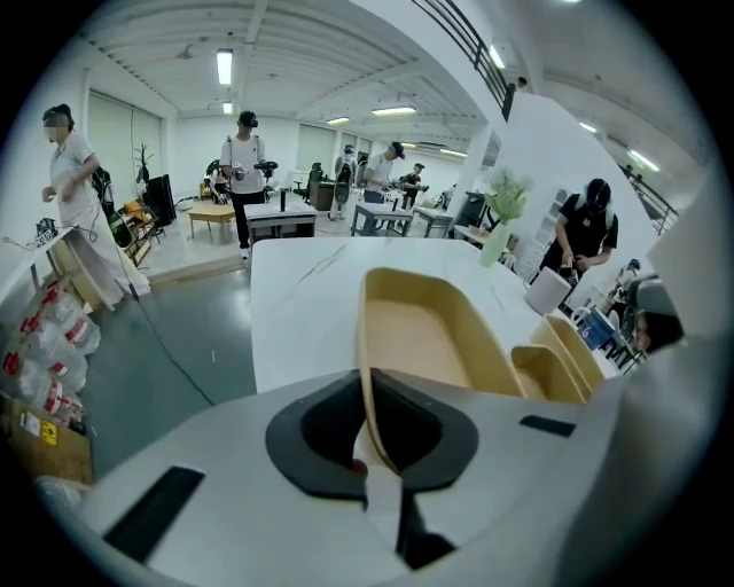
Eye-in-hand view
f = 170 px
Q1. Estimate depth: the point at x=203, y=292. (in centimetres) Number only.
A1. 115.8

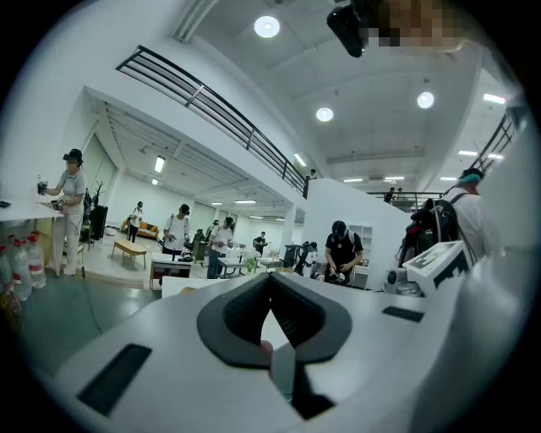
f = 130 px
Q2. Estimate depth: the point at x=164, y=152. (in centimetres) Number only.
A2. 242.9

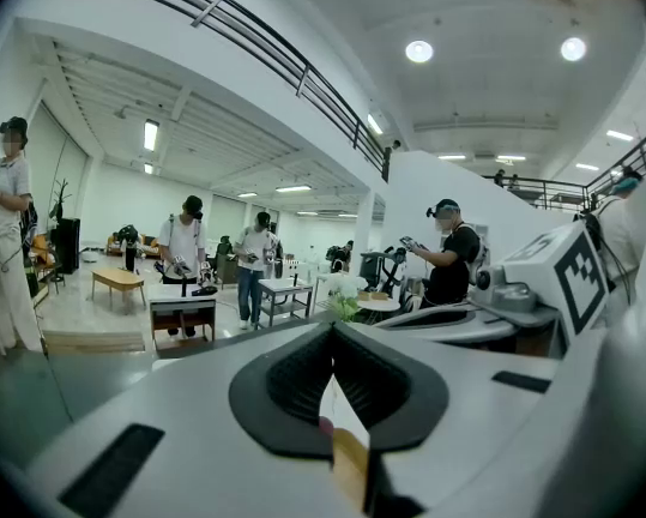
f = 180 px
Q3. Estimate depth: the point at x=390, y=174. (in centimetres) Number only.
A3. 403.2

